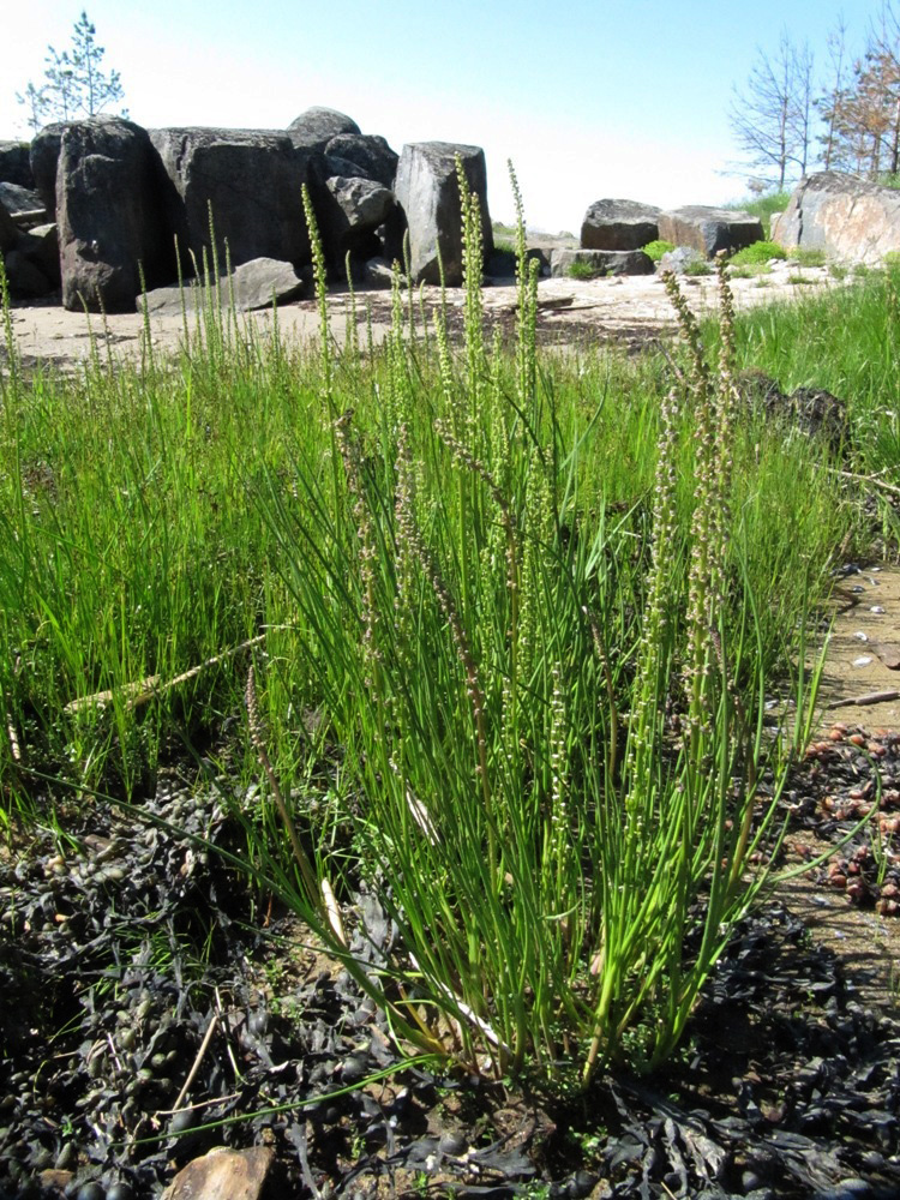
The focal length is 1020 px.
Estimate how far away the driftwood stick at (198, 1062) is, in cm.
153.6
